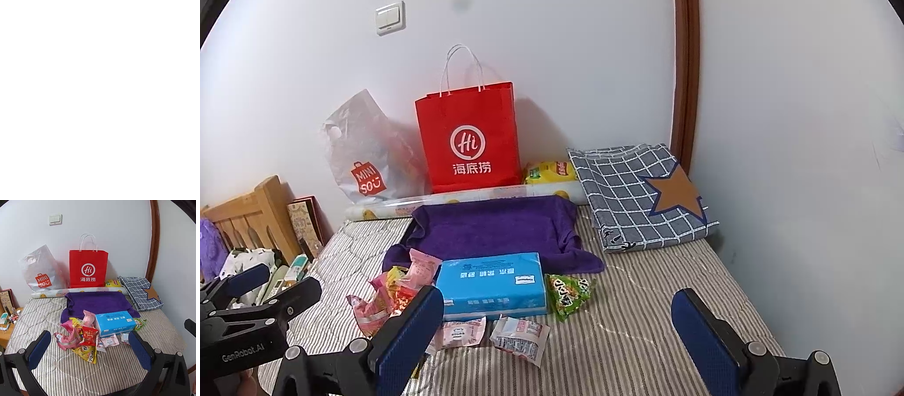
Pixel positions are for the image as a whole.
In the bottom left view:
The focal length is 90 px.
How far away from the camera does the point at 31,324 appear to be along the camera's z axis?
0.339m

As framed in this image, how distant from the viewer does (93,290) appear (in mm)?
573

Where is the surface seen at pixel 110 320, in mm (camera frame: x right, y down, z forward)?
(49, 86, 345)

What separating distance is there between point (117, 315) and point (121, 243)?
1.845 feet

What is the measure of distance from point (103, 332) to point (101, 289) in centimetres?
32.7

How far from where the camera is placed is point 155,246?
618 millimetres

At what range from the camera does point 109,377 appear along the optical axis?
209 mm

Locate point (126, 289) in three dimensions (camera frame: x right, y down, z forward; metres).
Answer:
(0.202, -0.062, 0.626)

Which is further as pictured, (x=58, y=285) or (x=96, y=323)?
(x=58, y=285)

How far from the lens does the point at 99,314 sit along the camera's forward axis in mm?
368

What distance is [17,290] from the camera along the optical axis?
58.6 centimetres

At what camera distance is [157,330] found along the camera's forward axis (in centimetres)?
38.6

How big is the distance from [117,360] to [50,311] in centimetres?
38.6

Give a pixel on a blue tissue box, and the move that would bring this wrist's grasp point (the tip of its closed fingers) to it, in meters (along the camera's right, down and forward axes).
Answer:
(113, 322), offset (0.072, 0.048, 0.209)

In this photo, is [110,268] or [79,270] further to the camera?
[110,268]

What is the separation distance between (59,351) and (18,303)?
2.440 ft

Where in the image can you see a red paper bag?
[88,269]

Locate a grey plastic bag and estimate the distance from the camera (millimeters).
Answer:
[40,272], 441 millimeters

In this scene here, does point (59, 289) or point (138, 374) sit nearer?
point (138, 374)

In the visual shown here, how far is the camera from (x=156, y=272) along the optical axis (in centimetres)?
70.9
